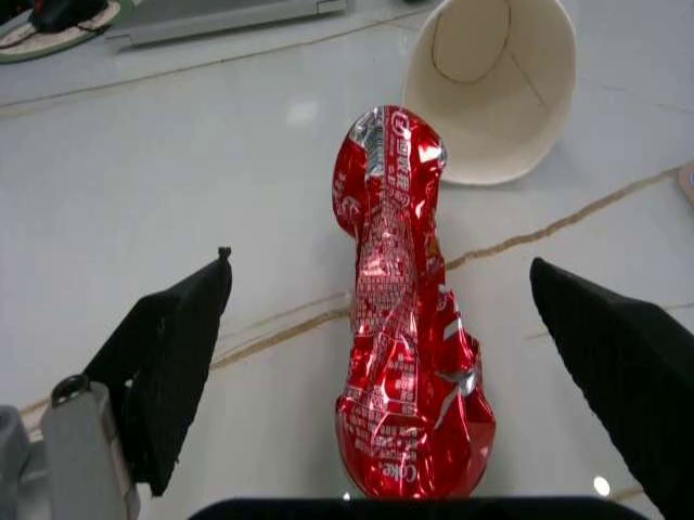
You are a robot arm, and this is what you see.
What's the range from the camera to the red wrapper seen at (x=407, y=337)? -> It's roughly 114 mm from the lens.
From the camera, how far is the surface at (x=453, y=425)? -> Estimated at 101 mm.
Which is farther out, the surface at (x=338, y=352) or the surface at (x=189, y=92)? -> The surface at (x=189, y=92) is farther.
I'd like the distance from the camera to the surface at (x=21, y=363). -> About 184 mm.
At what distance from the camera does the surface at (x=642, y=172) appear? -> 204 mm, roughly.
